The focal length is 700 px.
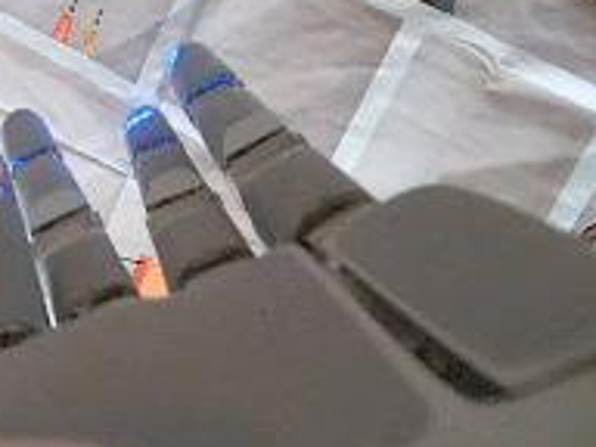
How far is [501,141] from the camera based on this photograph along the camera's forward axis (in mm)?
598

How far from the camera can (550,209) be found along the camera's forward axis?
0.61 metres

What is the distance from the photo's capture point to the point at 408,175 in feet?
1.97

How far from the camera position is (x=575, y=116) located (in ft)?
1.94

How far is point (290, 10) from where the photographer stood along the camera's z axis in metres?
0.57

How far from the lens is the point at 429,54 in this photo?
577 mm

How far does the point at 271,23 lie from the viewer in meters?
0.57

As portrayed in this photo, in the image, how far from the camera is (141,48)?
22.54 inches
